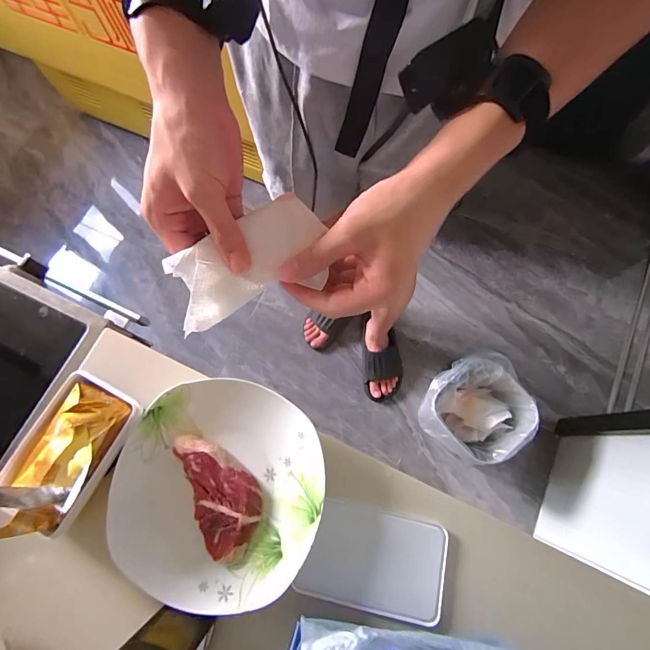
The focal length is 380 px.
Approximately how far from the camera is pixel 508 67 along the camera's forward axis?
244 millimetres

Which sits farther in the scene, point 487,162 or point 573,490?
point 573,490

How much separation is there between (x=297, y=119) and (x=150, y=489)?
48.1cm

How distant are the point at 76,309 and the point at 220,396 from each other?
8.20 inches

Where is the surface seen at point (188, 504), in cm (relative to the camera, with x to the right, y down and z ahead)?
(-13.1, 17.3, 36.7)

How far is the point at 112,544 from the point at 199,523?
0.240 ft

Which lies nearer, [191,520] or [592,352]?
[191,520]

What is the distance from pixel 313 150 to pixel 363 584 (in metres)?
0.535

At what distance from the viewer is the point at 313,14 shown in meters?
0.380

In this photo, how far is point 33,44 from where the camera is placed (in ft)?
4.147

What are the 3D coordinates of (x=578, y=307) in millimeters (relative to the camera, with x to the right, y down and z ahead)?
(899, -64, 1350)

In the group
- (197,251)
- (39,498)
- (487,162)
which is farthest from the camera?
(39,498)

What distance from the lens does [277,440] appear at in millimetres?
373

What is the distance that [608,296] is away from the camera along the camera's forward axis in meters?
1.343

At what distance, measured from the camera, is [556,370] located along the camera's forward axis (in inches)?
49.11

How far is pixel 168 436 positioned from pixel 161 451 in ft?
0.051

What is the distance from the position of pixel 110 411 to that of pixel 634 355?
153.2cm

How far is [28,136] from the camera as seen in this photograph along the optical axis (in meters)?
1.618

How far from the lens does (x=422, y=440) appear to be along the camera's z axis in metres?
1.183

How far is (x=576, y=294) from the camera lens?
1.363 meters

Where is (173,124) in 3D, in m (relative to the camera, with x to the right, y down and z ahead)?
(-0.100, -0.132, 0.251)

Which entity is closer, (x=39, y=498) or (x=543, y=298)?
(x=39, y=498)

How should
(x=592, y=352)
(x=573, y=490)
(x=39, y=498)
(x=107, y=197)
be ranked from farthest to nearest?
(x=107, y=197), (x=592, y=352), (x=573, y=490), (x=39, y=498)
